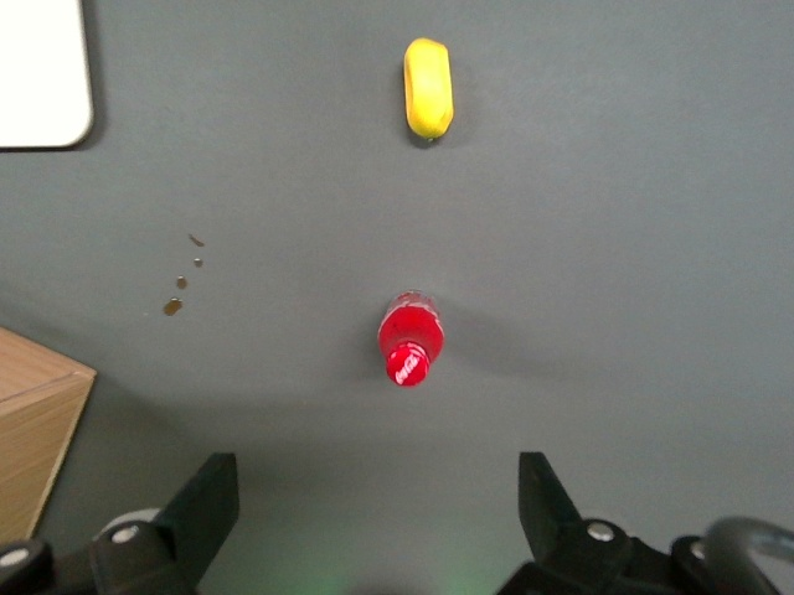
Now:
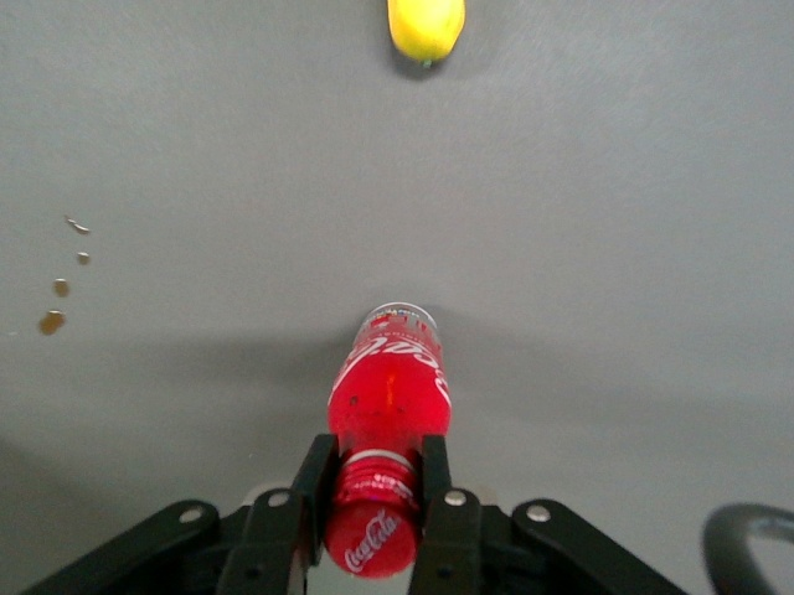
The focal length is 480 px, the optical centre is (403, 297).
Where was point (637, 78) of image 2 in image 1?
[564, 148]
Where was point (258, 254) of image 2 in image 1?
[317, 260]
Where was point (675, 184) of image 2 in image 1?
[593, 214]
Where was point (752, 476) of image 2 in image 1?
[658, 418]
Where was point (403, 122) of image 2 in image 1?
[415, 174]
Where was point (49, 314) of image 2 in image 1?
[171, 301]
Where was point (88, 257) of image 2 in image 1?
[201, 261]
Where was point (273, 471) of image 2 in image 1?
[320, 415]
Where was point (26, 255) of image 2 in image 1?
[159, 261]
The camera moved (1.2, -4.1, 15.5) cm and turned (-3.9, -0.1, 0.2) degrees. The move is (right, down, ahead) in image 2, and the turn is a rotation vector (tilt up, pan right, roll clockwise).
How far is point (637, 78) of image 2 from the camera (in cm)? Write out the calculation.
In image 1: (564, 148)
Lens distortion: small
Corrected for the turn = (564, 148) rotated by (3.9, 0.1, -0.2) degrees = (568, 111)
Shift in x = 568 - 637 = -69 px
Pixels from centre = 568 - 403 = 165 px
Depth = (focal length * move right - pixels from centre * move ahead) / shift = (480 * 1.2 - 165 * 15.5) / (-69) = (576 - 2557.5) / (-69) = -1981.5 / (-69) = 28.7 cm
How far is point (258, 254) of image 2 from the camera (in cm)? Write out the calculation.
In image 1: (317, 260)
Lens distortion: small
Corrected for the turn = (317, 260) rotated by (3.9, 0.1, -0.2) degrees = (317, 227)
Shift in x = 317 - 258 = 59 px
Pixels from centre = 317 - 403 = -86 px
Depth = (focal length * move right - pixels from centre * move ahead) / shift = (480 * 1.2 - (-86) * 15.5) / 59 = (576 - (-1333)) / 59 = 1909 / 59 = 32.4 cm
